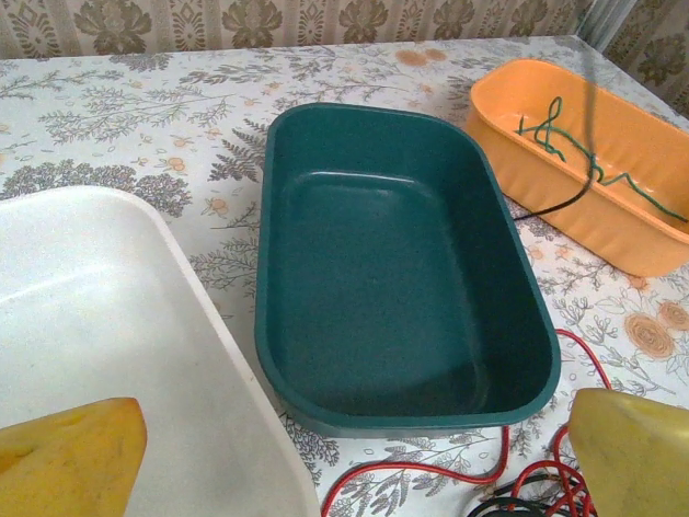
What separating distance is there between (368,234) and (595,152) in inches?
11.56

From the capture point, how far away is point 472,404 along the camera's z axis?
26.7cm

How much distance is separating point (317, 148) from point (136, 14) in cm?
25.5

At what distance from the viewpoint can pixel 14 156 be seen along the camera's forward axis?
329 mm

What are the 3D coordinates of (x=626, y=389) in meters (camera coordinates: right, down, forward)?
(0.199, 0.092, 0.297)

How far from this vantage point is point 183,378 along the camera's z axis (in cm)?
24.6

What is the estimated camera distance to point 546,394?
210 millimetres

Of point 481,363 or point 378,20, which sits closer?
point 481,363

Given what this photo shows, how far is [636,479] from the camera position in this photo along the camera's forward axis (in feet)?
0.239

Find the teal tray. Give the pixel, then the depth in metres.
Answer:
(267, 215), 0.249 metres

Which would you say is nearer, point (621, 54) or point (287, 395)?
point (287, 395)

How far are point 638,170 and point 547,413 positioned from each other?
1.002 ft

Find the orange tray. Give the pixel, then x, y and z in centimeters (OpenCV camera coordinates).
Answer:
(607, 231), at (21.6, -2.2, 34.6)

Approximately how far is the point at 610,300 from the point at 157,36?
50.7cm

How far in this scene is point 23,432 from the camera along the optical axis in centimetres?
7.6

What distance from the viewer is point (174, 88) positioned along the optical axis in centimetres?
41.4

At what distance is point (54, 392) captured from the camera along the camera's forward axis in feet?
0.758

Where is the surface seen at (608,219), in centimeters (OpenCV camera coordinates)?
(21.1, -3.1, 33.7)

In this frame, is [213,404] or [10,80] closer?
[213,404]

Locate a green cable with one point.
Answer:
(559, 153)
